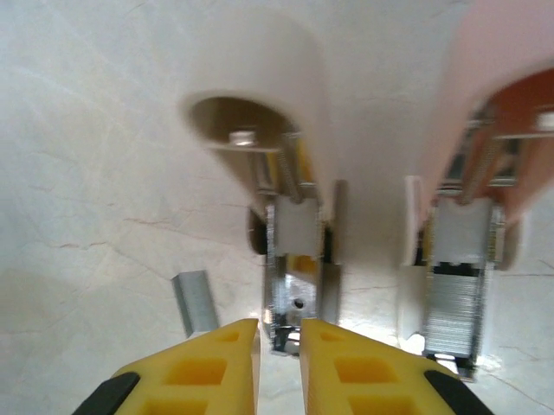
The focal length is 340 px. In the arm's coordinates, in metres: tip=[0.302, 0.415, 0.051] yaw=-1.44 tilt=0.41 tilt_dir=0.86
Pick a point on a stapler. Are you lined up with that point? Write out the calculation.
Stapler: pixel (299, 259)
Spot straight below the gripper: (294, 308)
Offset right in the picture ≈ 0.002 m
Offset up in the picture ≈ 0.017 m
Picture right, in the arm's axes = (cos(yaw), sin(yaw)) = (cos(-1.44), sin(-1.44)) = (0.130, -0.991)
Picture up, in the arm's axes = (-sin(yaw), cos(yaw)) = (0.991, 0.130)
Move = offset right × picture right + offset up × picture up = 0.002 × (0.130, -0.991) + 0.017 × (0.991, 0.130) = (0.017, 0.000) m
Goal = tip + move = (0.302, 0.415) + (0.017, 0.000) = (0.319, 0.415) m
Length of the move = √(0.017² + 0.000²) = 0.017 m
Lined up (within 0.02 m)? 0.017 < 0.02, so yes
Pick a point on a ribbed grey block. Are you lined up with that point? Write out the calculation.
Ribbed grey block: pixel (454, 303)
Spot straight below the gripper: (294, 308)
Offset right in the picture ≈ 0.046 m
Offset up in the picture ≈ 0.008 m
Picture right, in the arm's axes = (cos(yaw), sin(yaw)) = (cos(-1.44), sin(-1.44)) = (0.130, -0.991)
Picture up, in the arm's axes = (-sin(yaw), cos(yaw)) = (0.991, 0.130)
Move = offset right × picture right + offset up × picture up = 0.046 × (0.130, -0.991) + 0.008 × (0.991, 0.130) = (0.014, -0.045) m
Goal = tip + move = (0.302, 0.415) + (0.014, -0.045) = (0.316, 0.370) m
Length of the move = √(0.014² + (-0.045)²) = 0.047 m
Lined up (within 0.02 m)? 0.047 ≥ 0.02, so no
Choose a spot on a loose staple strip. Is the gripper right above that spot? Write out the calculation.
Loose staple strip: pixel (195, 303)
Spot straight below the gripper: (294, 308)
Offset right in the picture ≈ -0.046 m
Offset up in the picture ≈ -0.011 m
Picture right, in the arm's axes = (cos(yaw), sin(yaw)) = (cos(-1.44), sin(-1.44)) = (0.130, -0.991)
Picture up, in the arm's axes = (-sin(yaw), cos(yaw)) = (0.991, 0.130)
Move = offset right × picture right + offset up × picture up = -0.046 × (0.130, -0.991) + (-0.011) × (0.991, 0.130) = (-0.017, 0.044) m
Goal = tip + move = (0.302, 0.415) + (-0.017, 0.044) = (0.285, 0.459) m
Length of the move = √((-0.017)² + 0.044²) = 0.047 m
Lined up (within 0.02 m)? 0.047 ≥ 0.02, so no
